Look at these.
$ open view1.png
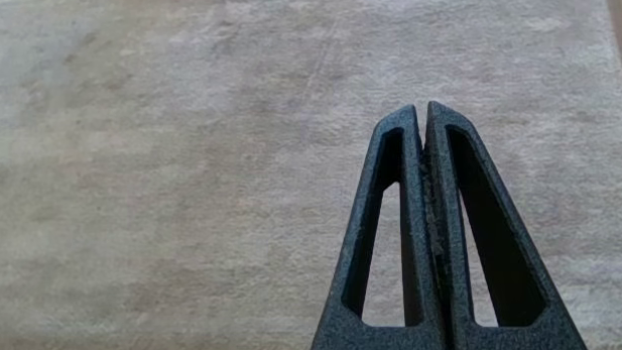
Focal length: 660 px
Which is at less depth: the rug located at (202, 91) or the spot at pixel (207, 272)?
the spot at pixel (207, 272)

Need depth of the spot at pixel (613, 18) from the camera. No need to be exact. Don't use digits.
thirty-nine inches

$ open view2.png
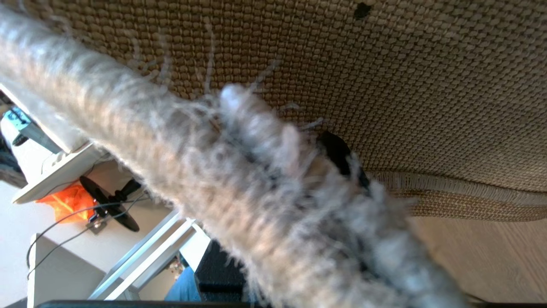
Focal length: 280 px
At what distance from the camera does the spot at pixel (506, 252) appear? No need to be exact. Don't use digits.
seventeen inches

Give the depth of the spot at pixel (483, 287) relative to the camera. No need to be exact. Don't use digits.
twenty-two inches

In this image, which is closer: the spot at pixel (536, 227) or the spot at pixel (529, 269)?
the spot at pixel (536, 227)

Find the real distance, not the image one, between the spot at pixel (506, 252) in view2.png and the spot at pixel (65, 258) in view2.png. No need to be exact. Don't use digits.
fifty-seven inches

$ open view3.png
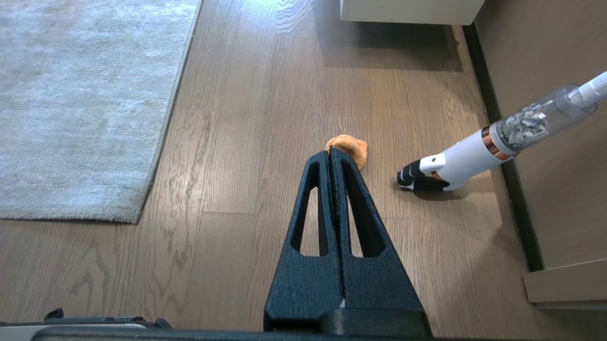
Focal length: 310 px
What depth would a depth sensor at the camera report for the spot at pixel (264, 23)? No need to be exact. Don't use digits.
forty inches

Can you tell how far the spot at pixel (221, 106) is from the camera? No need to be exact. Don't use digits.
thirty-four inches

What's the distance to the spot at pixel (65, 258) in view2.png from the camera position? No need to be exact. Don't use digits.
forty-five inches

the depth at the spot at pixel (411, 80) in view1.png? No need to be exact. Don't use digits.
thirty-nine inches

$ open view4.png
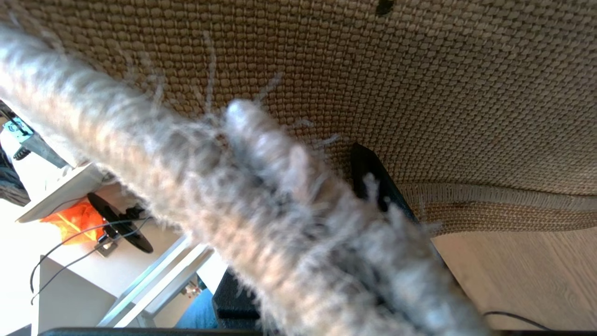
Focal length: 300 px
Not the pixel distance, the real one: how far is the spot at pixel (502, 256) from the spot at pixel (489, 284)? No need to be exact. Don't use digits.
six inches

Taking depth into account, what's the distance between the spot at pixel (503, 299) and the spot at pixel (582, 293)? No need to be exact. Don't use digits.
eight inches

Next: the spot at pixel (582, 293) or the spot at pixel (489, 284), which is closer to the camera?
the spot at pixel (582, 293)

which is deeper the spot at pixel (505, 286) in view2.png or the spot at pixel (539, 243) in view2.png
the spot at pixel (505, 286) in view2.png

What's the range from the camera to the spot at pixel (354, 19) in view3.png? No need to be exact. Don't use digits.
thirty-four inches

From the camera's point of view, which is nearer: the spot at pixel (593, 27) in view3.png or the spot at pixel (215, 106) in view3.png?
the spot at pixel (593, 27) in view3.png

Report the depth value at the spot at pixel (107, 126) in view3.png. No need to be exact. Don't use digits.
thirty-three inches

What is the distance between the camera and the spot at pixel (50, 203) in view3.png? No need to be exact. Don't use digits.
twenty-nine inches

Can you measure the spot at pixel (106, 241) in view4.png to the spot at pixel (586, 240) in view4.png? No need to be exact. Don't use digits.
sixty-seven inches

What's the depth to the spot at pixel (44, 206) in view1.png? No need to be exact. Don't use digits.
thirty-eight inches

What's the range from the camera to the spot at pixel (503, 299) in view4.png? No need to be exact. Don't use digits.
twenty-four inches

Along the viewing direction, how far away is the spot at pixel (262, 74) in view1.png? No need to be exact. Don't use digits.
forty-one inches

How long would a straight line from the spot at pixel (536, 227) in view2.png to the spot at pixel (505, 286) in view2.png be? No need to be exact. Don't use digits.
nine inches

